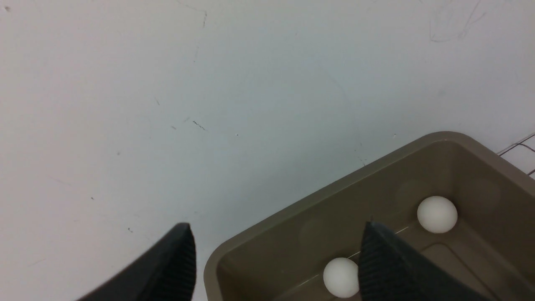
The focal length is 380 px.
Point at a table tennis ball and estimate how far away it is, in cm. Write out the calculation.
Location: (437, 210)
Edge pixels: (417, 214), (457, 214)
Size in the image = 457 - 417 = 40 px
True size ≈ 4.2 cm
Distance from the camera = focal length * true size / size in the image = 380 * 4.2 / 40 = 39.9 cm
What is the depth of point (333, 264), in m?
0.413
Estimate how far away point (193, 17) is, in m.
0.257
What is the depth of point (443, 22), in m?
0.324
